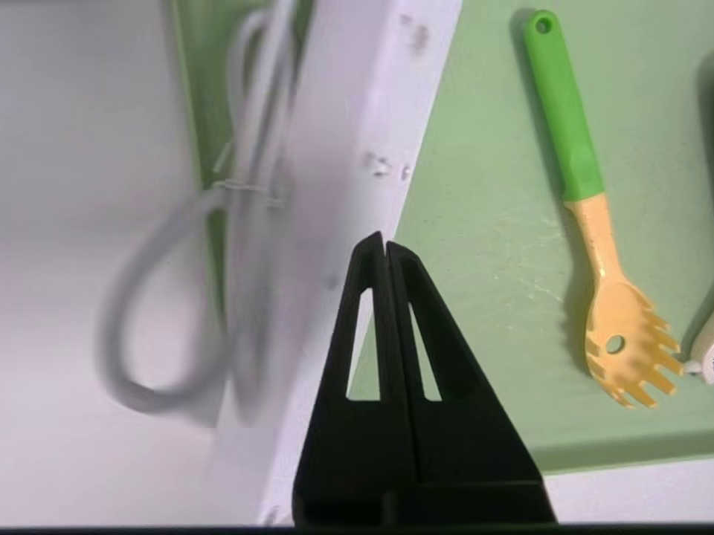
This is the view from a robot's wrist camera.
The depth of the surface at (409, 121) is 19 centimetres.
The depth of the surface at (399, 177) is 19 centimetres.
The depth of the surface at (149, 84) is 19 centimetres.
